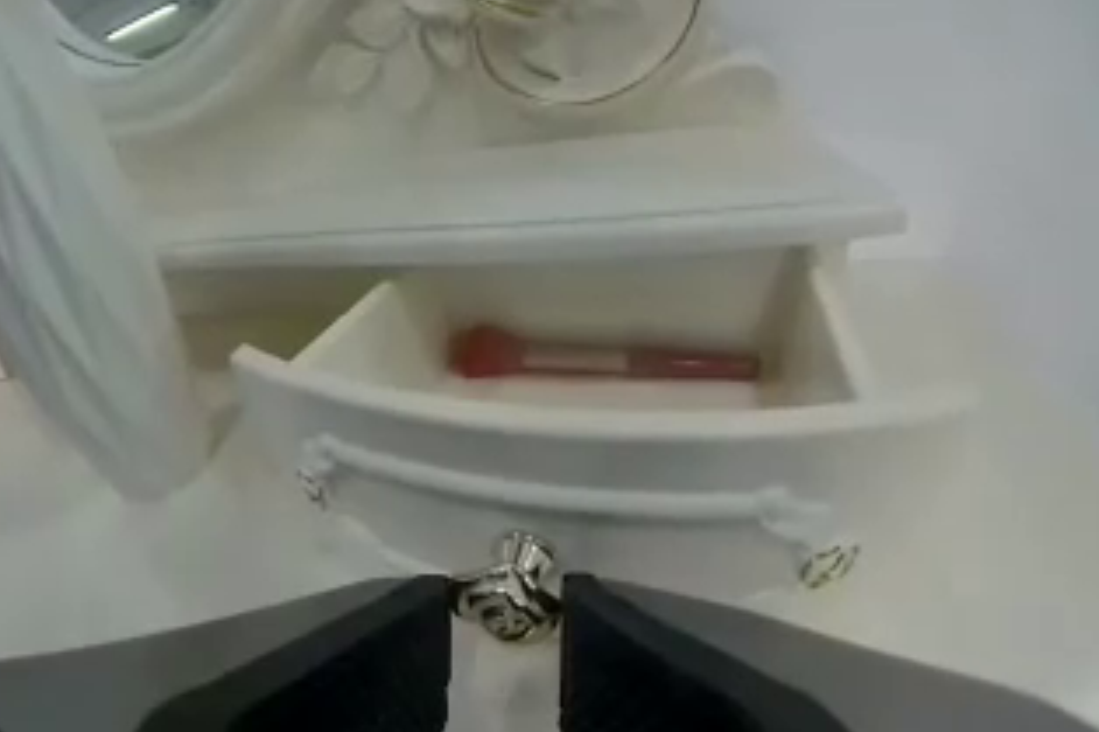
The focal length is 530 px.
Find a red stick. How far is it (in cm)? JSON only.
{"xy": [607, 355], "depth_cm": 19.9}
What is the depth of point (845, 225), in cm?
13.5
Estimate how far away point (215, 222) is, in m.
0.237
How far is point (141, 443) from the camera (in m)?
0.185
